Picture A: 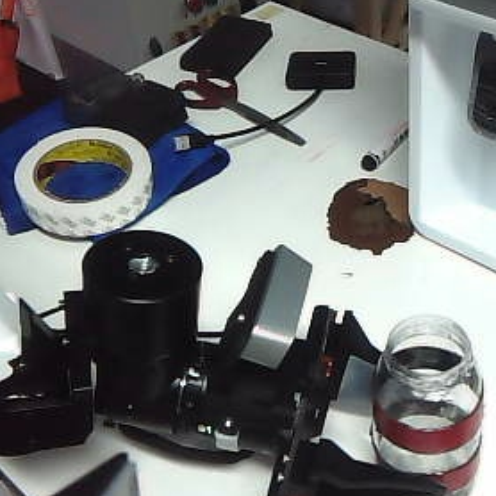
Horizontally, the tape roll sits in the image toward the left.
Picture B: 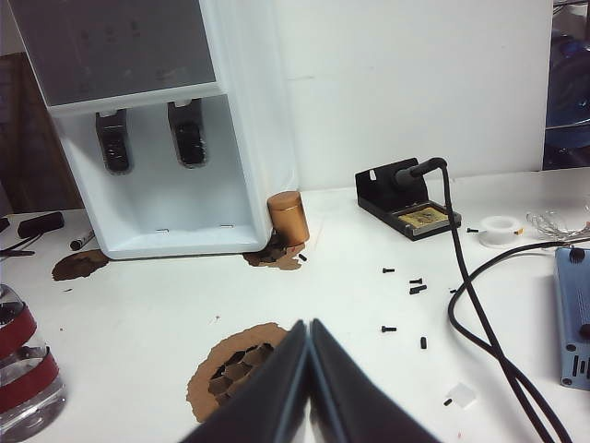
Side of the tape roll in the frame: right.
